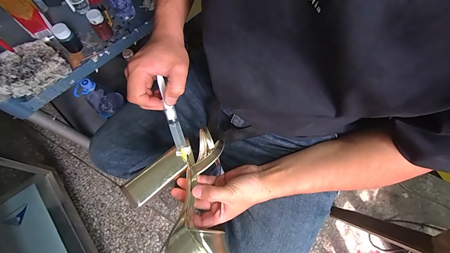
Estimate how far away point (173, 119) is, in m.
0.333
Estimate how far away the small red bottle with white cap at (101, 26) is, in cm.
57.9
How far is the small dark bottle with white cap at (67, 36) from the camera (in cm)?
55.8
